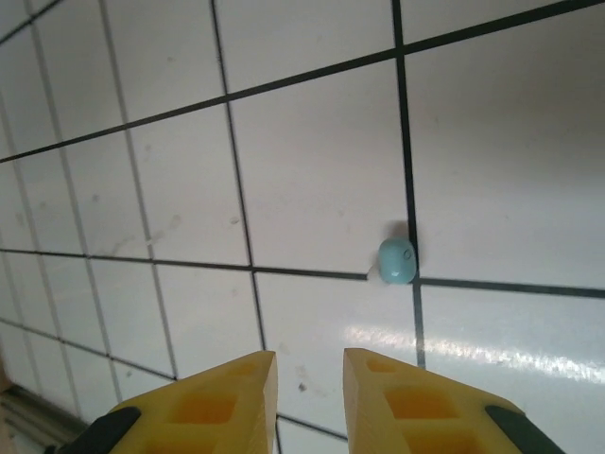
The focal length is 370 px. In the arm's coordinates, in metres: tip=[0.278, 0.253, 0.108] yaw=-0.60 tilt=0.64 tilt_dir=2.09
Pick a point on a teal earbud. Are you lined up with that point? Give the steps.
Teal earbud: at (397, 260)
Where the gripper would land if it went straight down: (424, 270)
Gap right in the image ≈ -0.010 m
Gap up in the image ≈ 0.007 m
Image right, in the arm's axes = (cos(yaw), sin(yaw)) = (cos(-0.60), sin(-0.60)) = (0.825, -0.565)
Image up, in the arm's axes = (-sin(yaw), cos(yaw)) = (0.565, 0.825)
Move = gap right × image right + gap up × image up = -0.010 × (0.825, -0.565) + 0.007 × (0.565, 0.825) = (-0.004, 0.011) m
New position = tip + move = (0.278, 0.253) + (-0.004, 0.011) = (0.274, 0.264) m
Length of the move = √((-0.004)² + 0.011²) = 0.012 m
Lined up (within 0.02 m)? 0.012 < 0.02, so yes
